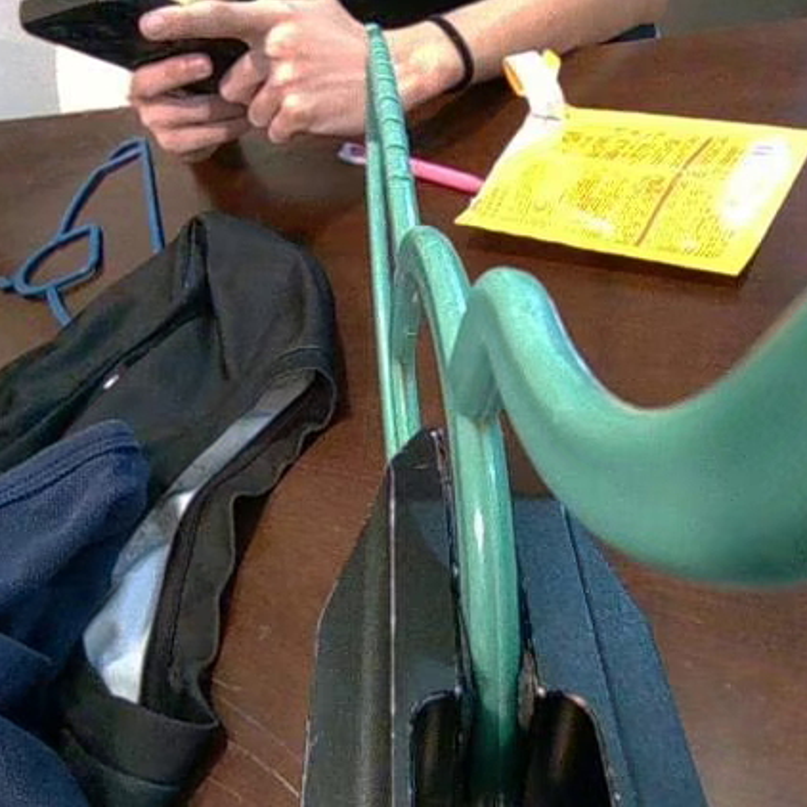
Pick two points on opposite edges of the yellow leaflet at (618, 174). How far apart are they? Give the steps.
Physical span ≈ 13.7 cm
Edges: (504, 154), (779, 204)
Apparent span = √((779 - 504)² + (204 - 154)²) = 280 px
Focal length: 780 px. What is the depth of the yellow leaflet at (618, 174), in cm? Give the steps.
Distance = focal length · physical span / apparent span = 780 · 13.7 / 280 = 38.2 cm
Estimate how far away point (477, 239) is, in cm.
39.1
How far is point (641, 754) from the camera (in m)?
0.061
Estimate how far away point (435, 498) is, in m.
0.083
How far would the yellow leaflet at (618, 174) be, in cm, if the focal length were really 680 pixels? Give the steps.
Distance = focal length · physical span / apparent span = 680 · 13.7 / 280 = 33.3 cm
